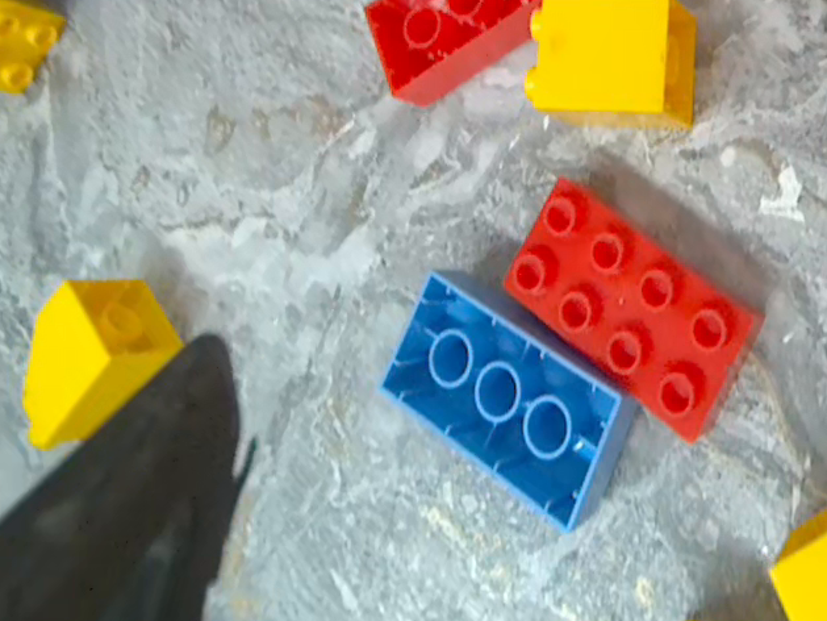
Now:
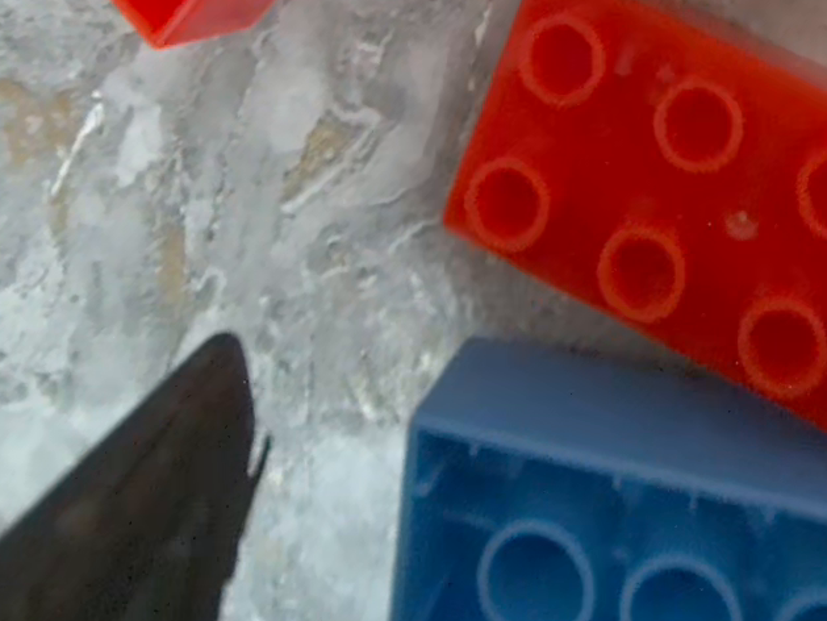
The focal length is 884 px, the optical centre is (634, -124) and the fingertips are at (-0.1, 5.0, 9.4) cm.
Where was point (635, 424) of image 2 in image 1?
[509, 316]
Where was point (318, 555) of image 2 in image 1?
[367, 355]
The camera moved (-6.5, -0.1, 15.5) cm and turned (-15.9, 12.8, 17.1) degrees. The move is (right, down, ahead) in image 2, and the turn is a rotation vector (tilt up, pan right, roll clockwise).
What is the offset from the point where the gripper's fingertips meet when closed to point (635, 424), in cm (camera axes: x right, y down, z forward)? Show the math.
In image 1: (509, 316)
Lens distortion: small, but non-square pixels can throw off triangulation
Depth by eye ≈ 10.2 cm
Right of the camera ≈ 0.0 cm
Down from the camera ≈ 5.9 cm
From the fingertips = (right, down, depth) - fingertips = (0.0, 5.9, 10.2) - (-0.1, 5.0, 9.4) = (0.1, 0.9, 0.8) cm
Between the fingers? maybe
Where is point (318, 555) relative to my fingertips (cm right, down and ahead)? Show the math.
In image 1: (367, 355)
Lens distortion: small
Corrected for the turn = (367, 355) rotated by (15.9, -12.8, -17.1) degrees = (298, 179)
Parallax in y = 179 - 555 = -376 px
Pixels from centre = 179 - (-124) = 303 px
Depth = (focal length · move down - pixels from centre · move ahead) / parallax = (884 · (-0.1) - 303 · 15.5) / (-376) = (-88.4 - 4696.5) / (-376) = -4784.9 / (-376) = 12.7 cm
Right of the camera ≈ -4.5 cm
Down from the camera ≈ 9.2 cm
From the fingertips = (right, down, depth) - fingertips = (-4.5, 9.2, 12.7) - (-0.1, 5.0, 9.4) = (-4.4, 4.2, 3.3) cm
Between the fingers? no
